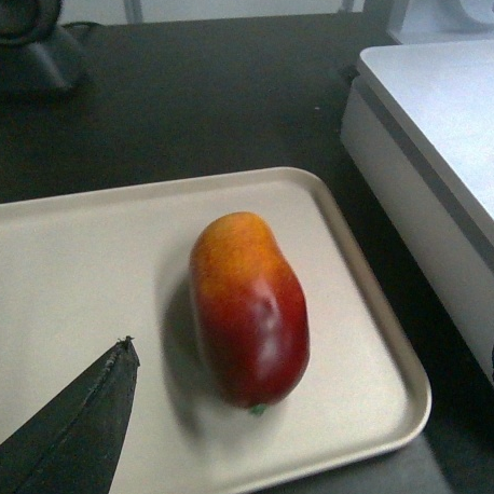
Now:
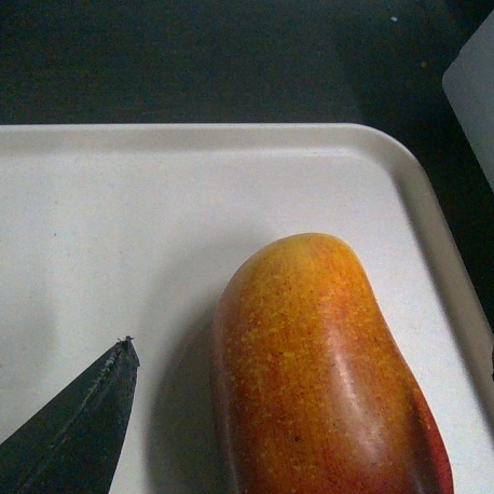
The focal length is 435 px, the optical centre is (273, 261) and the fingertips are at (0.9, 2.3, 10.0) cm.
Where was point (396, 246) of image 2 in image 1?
[312, 231]
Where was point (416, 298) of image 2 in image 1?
[326, 256]
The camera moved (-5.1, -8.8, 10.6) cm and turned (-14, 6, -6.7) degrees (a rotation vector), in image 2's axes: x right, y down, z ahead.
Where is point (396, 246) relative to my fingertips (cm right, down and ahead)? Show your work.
In image 1: (312, 231)
Lens distortion: small
With the camera's turn undone = (312, 231) rotated by (14, -6, 6.7) degrees = (277, 123)
Shift in y = 123 - 246 = -123 px
Pixels from centre = 123 - 261 = -138 px
Depth = (focal length * move down - pixels from centre * move ahead) / shift = (435 * (-8.8) - (-138) * 10.6) / (-123) = (-3828 - (-1462.8)) / (-123) = -2365.2 / (-123) = 19.2 cm
Right of the camera = (x - centre x) * depth / focal length = (396 - 273) * 19.2 / 435 = 5.4 cm
Down from the camera = (y - centre y) * depth / focal length = (246 - 261) * 19.2 / 435 = -0.7 cm
Offset = (right, down, depth) - fingertips = (5.4, -0.7, 19.2) - (0.9, 2.3, 10.0) = (4.5, -3.0, 9.2) cm
Between the fingers? no
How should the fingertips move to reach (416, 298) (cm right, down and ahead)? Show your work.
In image 1: (326, 256)
Lens distortion: small
With the camera's turn undone = (326, 256) rotated by (14, -6, 6.7) degrees = (288, 152)
Shift in y = 152 - 298 = -146 px
Pixels from centre = 152 - 261 = -109 px
Depth = (focal length * move down - pixels from centre * move ahead) / shift = (435 * (-8.8) - (-109) * 10.6) / (-146) = (-3828 - (-1155.4)) / (-146) = -2672.6 / (-146) = 18.3 cm
Right of the camera = (x - centre x) * depth / focal length = (416 - 273) * 18.3 / 435 = 6.0 cm
Down from the camera = (y - centre y) * depth / focal length = (298 - 261) * 18.3 / 435 = 1.6 cm
Offset = (right, down, depth) - fingertips = (6.0, 1.6, 18.3) - (0.9, 2.3, 10.0) = (5.1, -0.7, 8.3) cm
Between the fingers? no
